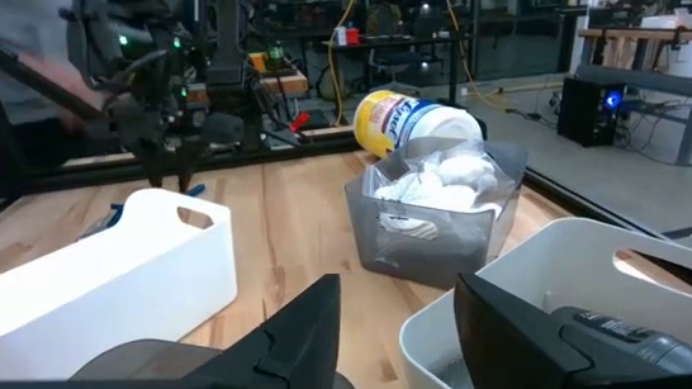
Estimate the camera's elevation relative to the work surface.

23.2 centimeters.

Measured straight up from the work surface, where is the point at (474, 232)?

6.3 centimeters.

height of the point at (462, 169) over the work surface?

6.7 centimeters.

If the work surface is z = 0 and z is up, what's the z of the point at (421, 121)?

9.3 centimeters.

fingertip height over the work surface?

16.4 centimeters.

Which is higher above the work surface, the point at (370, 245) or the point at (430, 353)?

The point at (430, 353).

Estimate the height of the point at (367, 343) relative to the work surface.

0.0 centimeters.

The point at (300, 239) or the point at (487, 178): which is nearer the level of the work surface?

The point at (300, 239).

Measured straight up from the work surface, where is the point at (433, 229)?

6.4 centimeters.

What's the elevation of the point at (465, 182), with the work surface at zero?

5.6 centimeters.

